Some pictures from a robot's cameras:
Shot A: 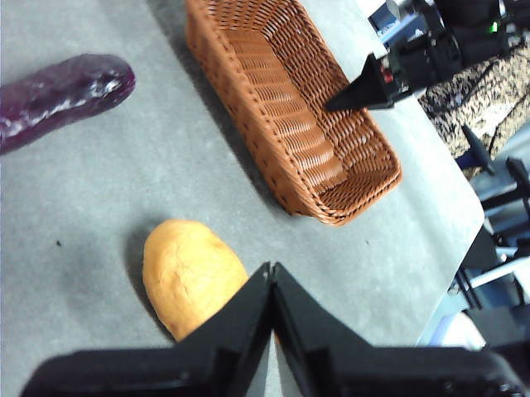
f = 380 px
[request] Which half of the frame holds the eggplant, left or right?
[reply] left
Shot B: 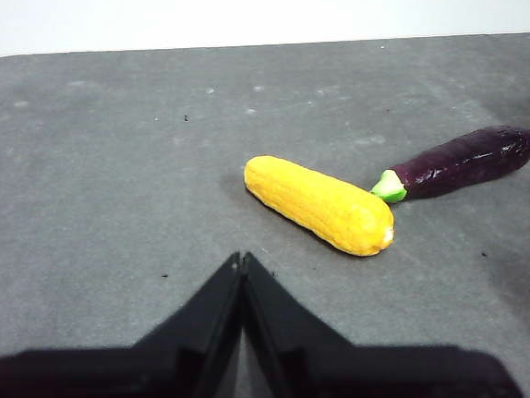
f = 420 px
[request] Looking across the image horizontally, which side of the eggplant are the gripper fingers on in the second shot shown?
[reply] left
